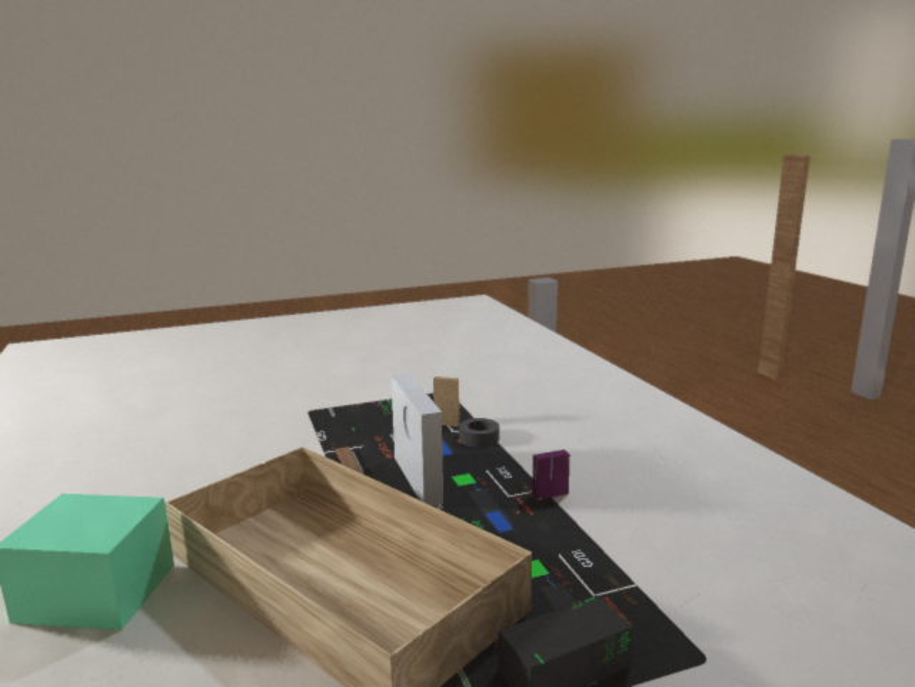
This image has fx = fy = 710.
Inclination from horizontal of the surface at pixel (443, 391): 90 deg
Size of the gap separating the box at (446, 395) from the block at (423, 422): 0.097 m
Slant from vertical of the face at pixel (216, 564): 0 deg
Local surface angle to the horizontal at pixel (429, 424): 90 deg
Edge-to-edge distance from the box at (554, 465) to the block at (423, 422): 0.100 m
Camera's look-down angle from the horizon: 17 deg
